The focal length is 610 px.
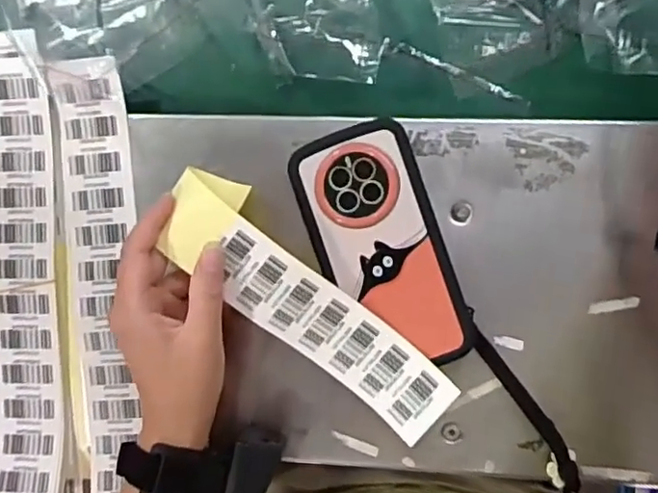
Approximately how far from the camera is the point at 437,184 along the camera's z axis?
1.357 ft

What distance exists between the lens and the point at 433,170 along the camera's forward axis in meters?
0.413

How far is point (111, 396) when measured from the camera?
44.1 centimetres

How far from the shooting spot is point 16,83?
1.401 ft

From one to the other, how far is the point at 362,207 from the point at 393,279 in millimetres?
52

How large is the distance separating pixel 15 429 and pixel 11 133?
0.706 feet

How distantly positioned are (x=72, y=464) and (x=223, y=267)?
0.643ft

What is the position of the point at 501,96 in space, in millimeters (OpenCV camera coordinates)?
(121, -105, 431)

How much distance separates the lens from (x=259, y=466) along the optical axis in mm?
416

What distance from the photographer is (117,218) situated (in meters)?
0.435

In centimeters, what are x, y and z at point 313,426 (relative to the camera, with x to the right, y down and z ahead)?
(-1.1, 12.7, 43.0)

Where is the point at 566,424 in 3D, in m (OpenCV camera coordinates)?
(0.225, 0.168, 0.582)

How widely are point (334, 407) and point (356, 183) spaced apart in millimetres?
158

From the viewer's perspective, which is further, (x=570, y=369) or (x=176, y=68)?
(x=570, y=369)

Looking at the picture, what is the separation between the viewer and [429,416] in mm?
395

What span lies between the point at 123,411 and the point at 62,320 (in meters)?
0.080

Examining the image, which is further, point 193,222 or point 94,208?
point 94,208

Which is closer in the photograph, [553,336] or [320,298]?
[320,298]

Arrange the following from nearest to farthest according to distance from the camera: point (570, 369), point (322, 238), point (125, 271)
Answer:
1. point (125, 271)
2. point (322, 238)
3. point (570, 369)

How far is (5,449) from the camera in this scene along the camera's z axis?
439 millimetres

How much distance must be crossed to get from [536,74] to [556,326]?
0.278 metres

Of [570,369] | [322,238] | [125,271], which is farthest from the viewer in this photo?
[570,369]

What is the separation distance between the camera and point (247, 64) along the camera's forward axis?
449 mm
